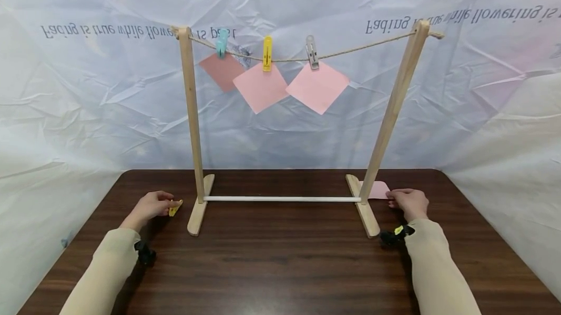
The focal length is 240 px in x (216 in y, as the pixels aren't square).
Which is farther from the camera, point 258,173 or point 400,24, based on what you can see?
point 258,173

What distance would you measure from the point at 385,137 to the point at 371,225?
0.24 metres

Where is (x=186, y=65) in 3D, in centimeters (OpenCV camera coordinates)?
(-15.7, -17.0, 39.3)

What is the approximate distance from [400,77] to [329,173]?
416 mm

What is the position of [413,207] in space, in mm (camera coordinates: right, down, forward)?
(290, 121, 561)

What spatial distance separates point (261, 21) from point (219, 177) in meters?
0.48

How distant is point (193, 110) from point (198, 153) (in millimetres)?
119

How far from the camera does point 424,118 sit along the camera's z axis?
0.65 metres

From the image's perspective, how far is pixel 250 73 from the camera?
40.2 cm

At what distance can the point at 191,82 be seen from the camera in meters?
0.42

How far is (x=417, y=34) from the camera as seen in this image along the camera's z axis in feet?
1.20

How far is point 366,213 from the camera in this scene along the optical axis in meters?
0.62

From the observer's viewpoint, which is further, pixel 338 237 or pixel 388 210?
pixel 388 210

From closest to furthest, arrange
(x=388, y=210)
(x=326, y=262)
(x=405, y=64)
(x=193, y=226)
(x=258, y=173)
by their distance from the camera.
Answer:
(x=405, y=64), (x=326, y=262), (x=193, y=226), (x=388, y=210), (x=258, y=173)

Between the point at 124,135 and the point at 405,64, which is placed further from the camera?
the point at 124,135

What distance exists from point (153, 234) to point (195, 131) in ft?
1.01

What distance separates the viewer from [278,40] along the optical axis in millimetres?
447

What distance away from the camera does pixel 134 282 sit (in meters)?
0.47

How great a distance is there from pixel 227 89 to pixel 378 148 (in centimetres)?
33.4

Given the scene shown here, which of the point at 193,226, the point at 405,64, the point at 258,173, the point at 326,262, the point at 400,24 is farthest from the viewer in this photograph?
the point at 258,173

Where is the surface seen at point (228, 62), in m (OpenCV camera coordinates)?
(-0.089, -0.181, 0.409)

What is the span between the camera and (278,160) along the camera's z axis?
0.73m

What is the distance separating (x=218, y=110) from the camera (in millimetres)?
569
